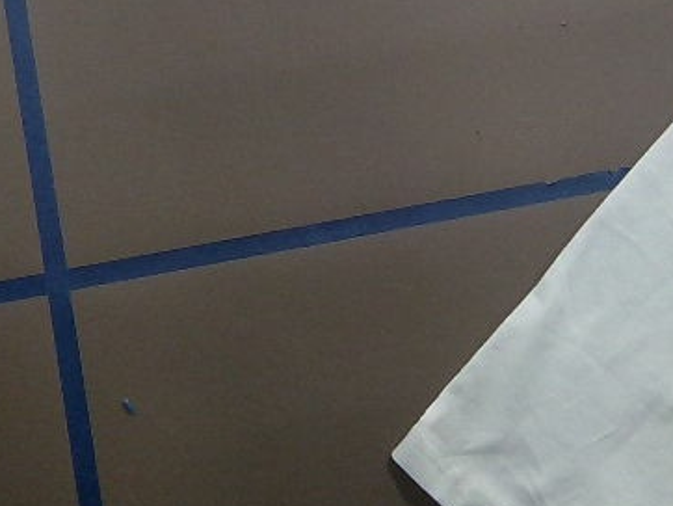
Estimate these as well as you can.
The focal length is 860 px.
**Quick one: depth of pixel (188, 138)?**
It's roughly 40.6 cm from the lens.

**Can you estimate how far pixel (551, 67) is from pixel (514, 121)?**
It's about 3.3 cm.

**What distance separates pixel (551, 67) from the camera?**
Depth: 41.5 cm.

